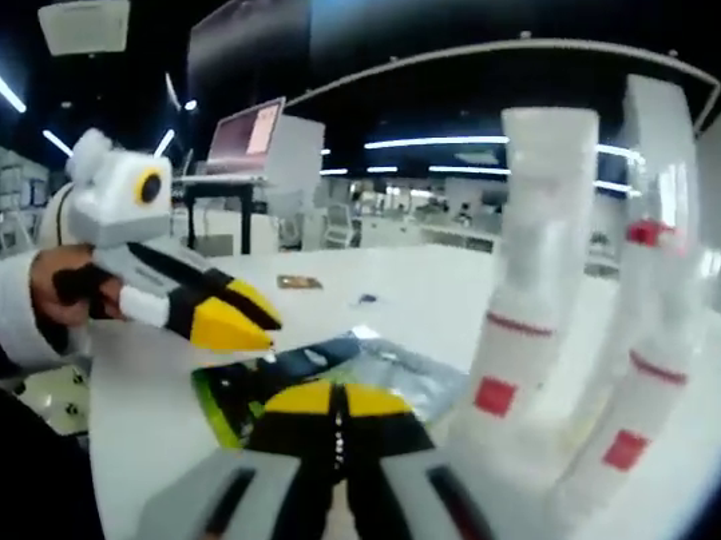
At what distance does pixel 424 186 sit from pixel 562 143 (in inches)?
217.47

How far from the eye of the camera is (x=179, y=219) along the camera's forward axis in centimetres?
146.1

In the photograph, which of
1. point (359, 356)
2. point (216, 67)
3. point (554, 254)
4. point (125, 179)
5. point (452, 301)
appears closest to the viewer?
point (554, 254)

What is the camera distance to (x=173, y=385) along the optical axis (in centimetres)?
14.7

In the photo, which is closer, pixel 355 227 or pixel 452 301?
pixel 452 301

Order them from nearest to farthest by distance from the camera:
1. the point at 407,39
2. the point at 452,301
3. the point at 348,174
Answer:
the point at 452,301 < the point at 407,39 < the point at 348,174

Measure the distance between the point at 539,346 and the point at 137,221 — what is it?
238 mm

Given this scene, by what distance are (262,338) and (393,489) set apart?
13.5cm

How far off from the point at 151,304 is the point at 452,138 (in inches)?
210.75

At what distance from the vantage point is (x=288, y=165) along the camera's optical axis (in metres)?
4.412

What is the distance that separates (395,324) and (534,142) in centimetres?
23.5

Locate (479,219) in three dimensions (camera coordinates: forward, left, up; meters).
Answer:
(4.964, -2.282, 0.936)

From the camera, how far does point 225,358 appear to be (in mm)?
193

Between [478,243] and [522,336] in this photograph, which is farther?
[478,243]

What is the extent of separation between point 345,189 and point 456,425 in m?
5.529

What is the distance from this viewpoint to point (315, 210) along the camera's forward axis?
149.06 inches

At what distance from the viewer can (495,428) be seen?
0.268 ft

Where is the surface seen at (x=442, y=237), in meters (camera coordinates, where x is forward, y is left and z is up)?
(2.962, -0.893, 0.352)

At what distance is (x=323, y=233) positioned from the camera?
3742mm

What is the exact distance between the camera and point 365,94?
3794mm

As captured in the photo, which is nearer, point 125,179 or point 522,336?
point 522,336

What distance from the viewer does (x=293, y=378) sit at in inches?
7.10

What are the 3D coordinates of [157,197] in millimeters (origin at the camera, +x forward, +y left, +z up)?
(164, 150, 54)
